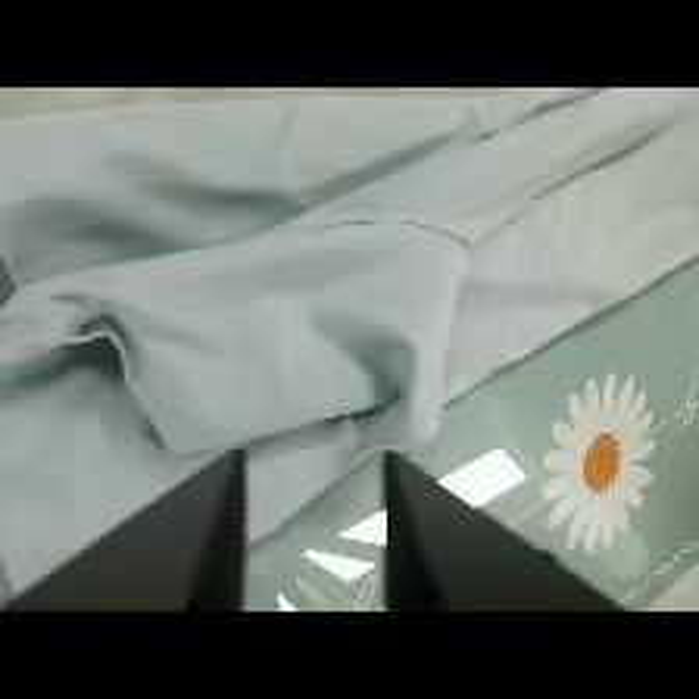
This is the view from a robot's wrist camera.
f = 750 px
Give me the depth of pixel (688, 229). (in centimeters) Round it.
51 centimeters
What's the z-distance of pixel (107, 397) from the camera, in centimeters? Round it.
29 centimeters
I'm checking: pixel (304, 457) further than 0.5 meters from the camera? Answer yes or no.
No
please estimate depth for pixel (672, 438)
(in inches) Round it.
21 inches
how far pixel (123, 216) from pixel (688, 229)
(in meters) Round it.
0.39 meters
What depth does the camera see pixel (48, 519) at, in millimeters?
285 millimeters
